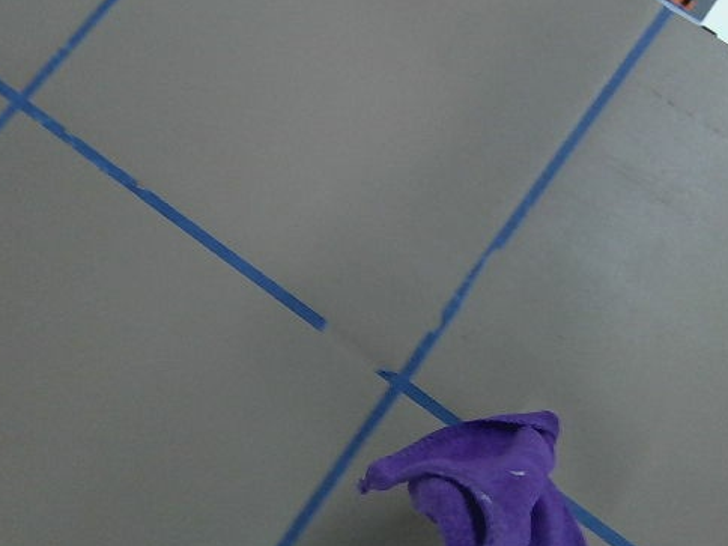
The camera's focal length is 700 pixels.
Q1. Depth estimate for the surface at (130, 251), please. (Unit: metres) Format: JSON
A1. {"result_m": 0.572}

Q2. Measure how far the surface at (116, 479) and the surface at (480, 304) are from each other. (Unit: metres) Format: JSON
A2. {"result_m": 0.302}

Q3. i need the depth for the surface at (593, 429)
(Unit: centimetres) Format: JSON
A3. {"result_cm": 51.5}

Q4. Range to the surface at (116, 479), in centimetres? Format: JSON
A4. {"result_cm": 53.2}

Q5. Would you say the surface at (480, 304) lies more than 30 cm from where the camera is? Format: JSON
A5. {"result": true}

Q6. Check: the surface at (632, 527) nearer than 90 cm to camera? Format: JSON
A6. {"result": true}

